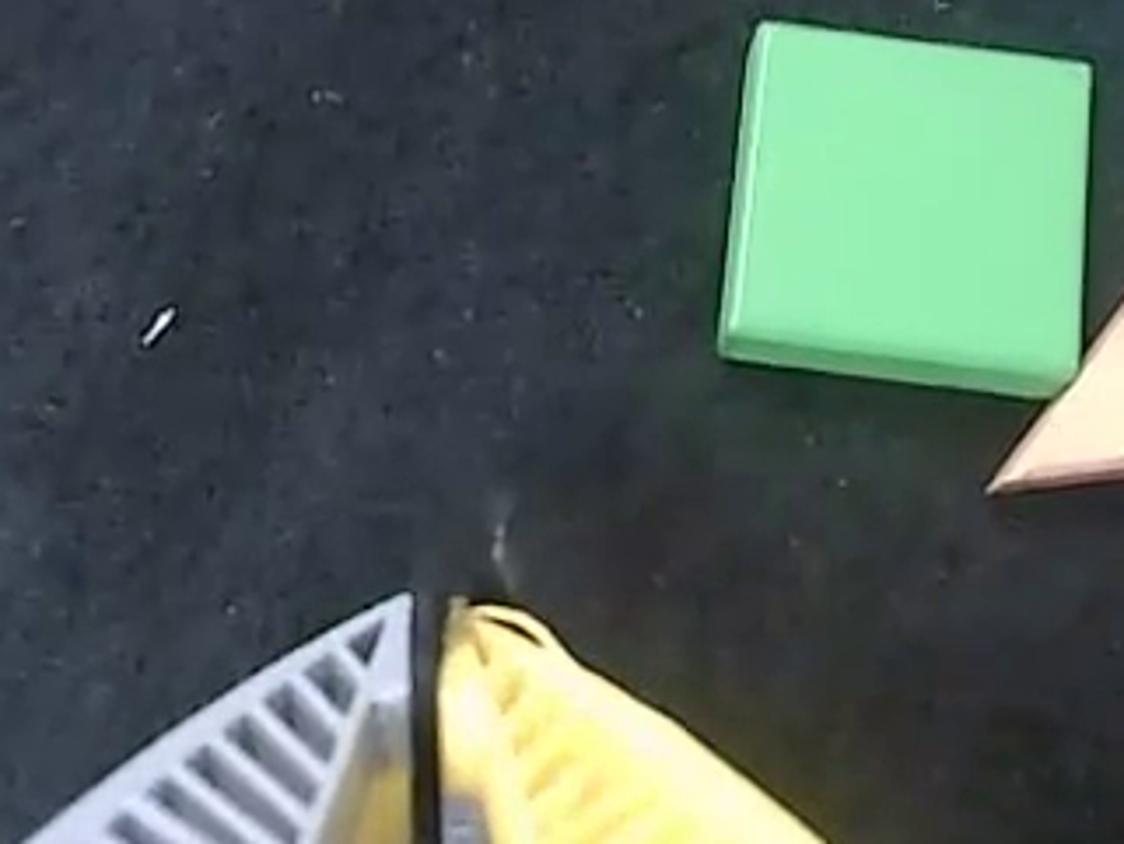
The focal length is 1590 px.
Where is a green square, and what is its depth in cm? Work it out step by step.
Location: (908, 180)
Edge pixels: (735, 188), (1083, 231)
Size in pixels = sqrt((1083 - 735)**2 + (231 - 188)**2) = 351 px
True size ~ 3.5 cm
Depth = focal length * true size / size in pixels = 1590 * 3.5 / 351 = 15.9 cm
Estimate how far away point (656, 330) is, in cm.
16.5
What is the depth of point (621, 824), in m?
0.10
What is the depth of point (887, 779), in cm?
15.4
